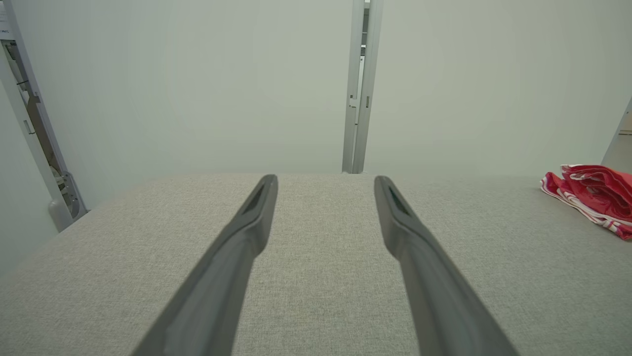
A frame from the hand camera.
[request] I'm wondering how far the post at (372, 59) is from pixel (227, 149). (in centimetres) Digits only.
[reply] 55.0
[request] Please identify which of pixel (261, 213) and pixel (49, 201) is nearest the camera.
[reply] pixel (261, 213)
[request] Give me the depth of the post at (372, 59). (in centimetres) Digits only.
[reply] 71.7
